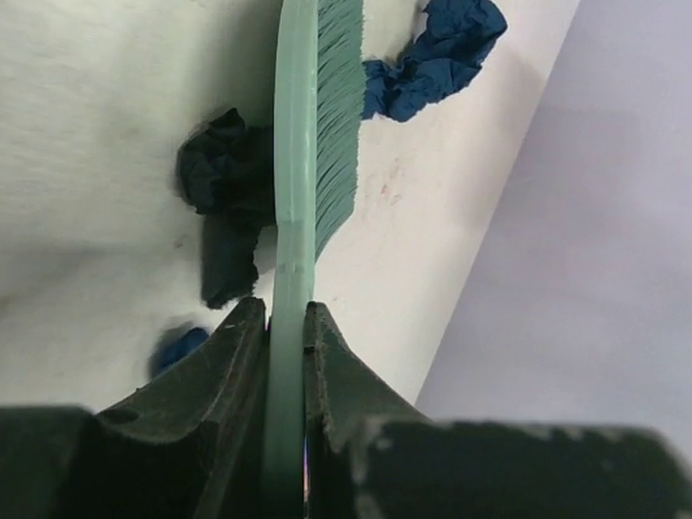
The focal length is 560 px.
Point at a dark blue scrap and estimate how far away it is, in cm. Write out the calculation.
Location: (435, 69)
Edge pixels: (373, 115), (491, 2)
Span in the image = √((491 − 373)² + (115 − 2)²) = 163 px
Actual span ≈ 7.6 cm
Distance from the camera = focal length × actual span / span in the image = 560 × 7.6 / 163 = 26.1 cm
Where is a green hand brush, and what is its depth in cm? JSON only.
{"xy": [336, 73], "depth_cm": 19.7}
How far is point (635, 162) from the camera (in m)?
0.518
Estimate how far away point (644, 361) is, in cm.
50.8
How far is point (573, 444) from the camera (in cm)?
3.2
